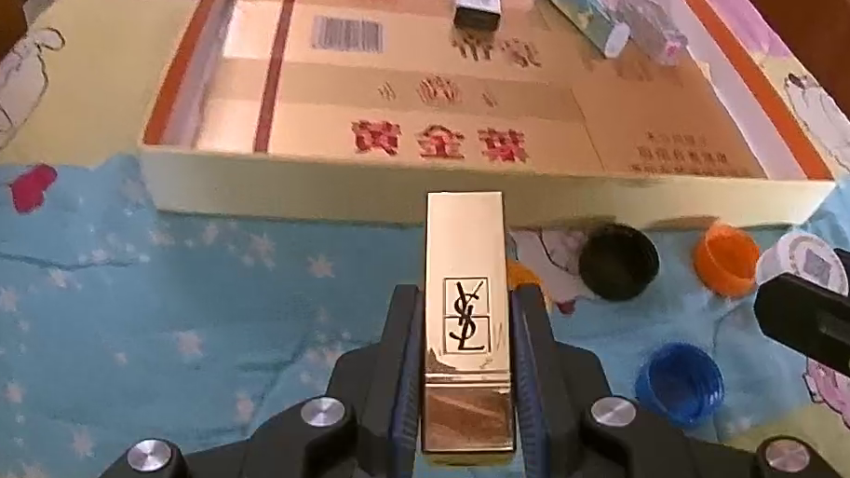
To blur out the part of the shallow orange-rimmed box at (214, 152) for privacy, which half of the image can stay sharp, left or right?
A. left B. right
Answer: B
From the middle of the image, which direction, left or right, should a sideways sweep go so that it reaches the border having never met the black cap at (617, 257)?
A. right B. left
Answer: B
